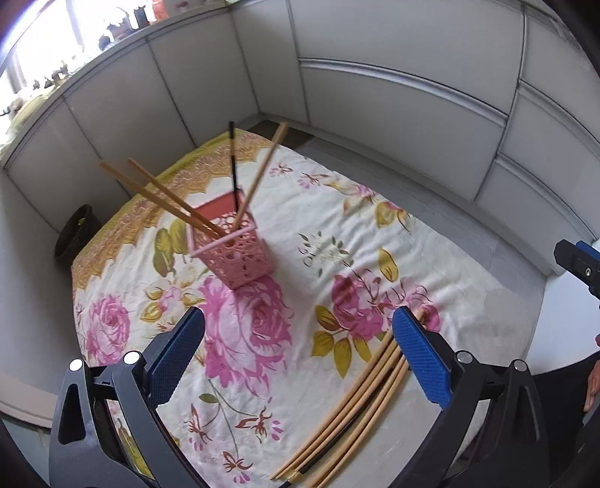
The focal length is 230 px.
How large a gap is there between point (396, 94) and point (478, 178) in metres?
0.344

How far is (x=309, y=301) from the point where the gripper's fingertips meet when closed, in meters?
0.151

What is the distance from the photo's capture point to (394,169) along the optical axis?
2.621ft

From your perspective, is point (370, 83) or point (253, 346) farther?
point (370, 83)

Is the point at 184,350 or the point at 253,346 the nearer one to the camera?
the point at 184,350

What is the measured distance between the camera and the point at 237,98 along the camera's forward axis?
97.2 cm

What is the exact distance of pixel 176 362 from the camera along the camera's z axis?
80mm

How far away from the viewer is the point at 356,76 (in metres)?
0.573

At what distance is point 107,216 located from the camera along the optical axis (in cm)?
79.8

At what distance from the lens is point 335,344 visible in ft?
0.799

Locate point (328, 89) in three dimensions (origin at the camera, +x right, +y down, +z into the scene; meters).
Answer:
(0.104, -0.564, 0.694)

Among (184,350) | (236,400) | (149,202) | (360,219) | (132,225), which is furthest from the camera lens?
(149,202)

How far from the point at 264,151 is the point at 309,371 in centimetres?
41.8

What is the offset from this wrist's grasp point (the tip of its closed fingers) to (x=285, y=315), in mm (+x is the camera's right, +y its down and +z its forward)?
(-18, 51, 143)

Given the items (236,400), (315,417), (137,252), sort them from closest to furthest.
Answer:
(315,417) < (236,400) < (137,252)

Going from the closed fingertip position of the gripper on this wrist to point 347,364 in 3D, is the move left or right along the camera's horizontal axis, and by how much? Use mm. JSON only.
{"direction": "right", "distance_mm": 53}

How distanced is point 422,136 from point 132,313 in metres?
0.830

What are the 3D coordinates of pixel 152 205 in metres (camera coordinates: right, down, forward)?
(-0.325, -0.087, 0.428)

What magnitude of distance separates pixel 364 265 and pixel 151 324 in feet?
1.065

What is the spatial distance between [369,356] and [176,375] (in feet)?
0.690

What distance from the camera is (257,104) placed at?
3.520 feet

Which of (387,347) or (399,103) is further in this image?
(399,103)

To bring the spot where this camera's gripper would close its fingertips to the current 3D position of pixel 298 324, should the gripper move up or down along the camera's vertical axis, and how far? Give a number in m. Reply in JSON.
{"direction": "down", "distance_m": 0.059}

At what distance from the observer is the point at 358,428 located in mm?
181

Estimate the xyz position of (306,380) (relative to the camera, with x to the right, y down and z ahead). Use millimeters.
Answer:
(7, 149, 225)

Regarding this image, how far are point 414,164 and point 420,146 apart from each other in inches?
3.10

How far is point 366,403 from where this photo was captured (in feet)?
0.649
